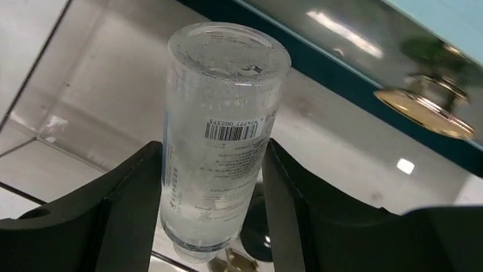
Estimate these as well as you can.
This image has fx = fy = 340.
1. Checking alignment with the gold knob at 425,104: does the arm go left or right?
Right
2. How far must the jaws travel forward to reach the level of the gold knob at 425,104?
0.7 centimeters
